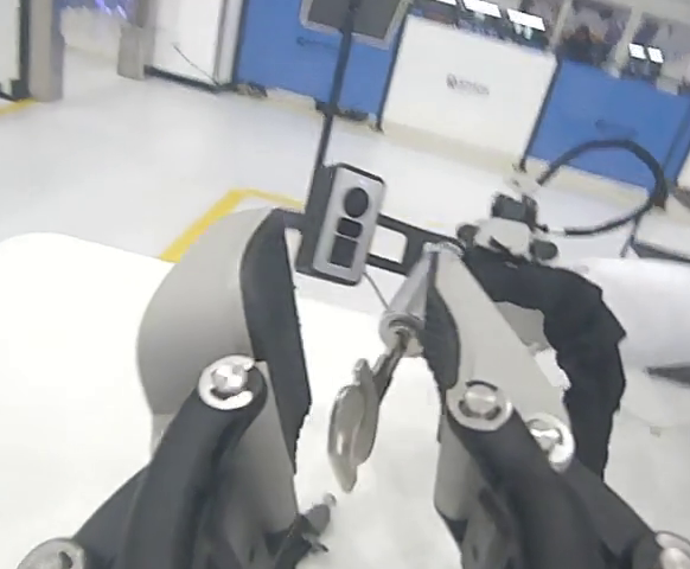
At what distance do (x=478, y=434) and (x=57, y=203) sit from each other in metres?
2.517

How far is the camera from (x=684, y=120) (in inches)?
152.76

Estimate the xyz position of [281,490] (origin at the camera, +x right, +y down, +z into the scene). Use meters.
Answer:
(-0.010, 0.034, 0.095)

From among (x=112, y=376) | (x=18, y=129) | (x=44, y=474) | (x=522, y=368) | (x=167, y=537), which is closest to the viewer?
(x=167, y=537)

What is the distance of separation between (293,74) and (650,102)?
2653 mm

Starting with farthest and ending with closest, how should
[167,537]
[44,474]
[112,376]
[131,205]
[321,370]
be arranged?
[131,205] → [321,370] → [112,376] → [44,474] → [167,537]

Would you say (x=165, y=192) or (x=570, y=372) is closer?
(x=570, y=372)

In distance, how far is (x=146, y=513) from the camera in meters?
0.075

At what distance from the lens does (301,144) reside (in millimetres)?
3801

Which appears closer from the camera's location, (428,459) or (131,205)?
(428,459)

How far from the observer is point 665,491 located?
1.661 meters

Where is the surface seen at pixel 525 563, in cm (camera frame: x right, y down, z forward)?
(2.2, 3.4, 6.9)

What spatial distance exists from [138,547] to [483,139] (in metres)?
4.500

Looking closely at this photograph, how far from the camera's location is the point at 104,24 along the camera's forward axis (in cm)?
414.5

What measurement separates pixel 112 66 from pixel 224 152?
1.710m

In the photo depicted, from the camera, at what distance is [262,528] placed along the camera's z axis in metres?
0.090

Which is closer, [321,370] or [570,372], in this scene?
[570,372]

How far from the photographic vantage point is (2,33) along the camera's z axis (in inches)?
117.38

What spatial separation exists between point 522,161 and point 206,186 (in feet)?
8.205

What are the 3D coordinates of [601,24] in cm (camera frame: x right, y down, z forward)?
(225.3, -228.3, 475.5)

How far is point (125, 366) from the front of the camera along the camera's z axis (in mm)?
526

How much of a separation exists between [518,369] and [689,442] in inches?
85.98

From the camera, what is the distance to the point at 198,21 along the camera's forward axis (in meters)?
4.061
